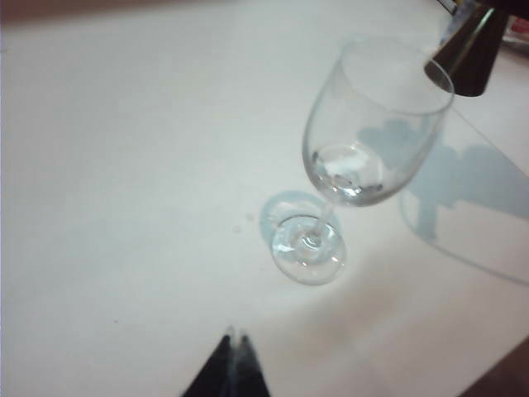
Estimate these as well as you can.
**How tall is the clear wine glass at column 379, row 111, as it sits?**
It stands 20.0 cm high.

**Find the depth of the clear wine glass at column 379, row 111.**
I'd say 18.8 cm.

